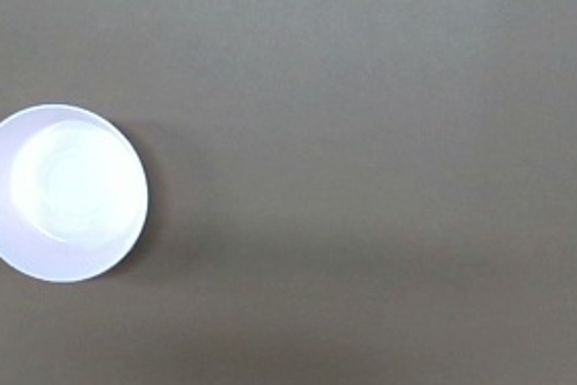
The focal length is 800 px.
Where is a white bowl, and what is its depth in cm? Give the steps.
Pixel: (60, 187)
Endpoints: (58, 105), (58, 281)
Apparent size = 281 - 105 = 176 px
Physical size ≈ 12.1 cm
Depth = focal length * physical size / apparent size = 800 * 12.1 / 176 = 55.0 cm
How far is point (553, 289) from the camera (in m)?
0.578
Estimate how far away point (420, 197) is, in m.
0.568
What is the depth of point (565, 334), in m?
0.584
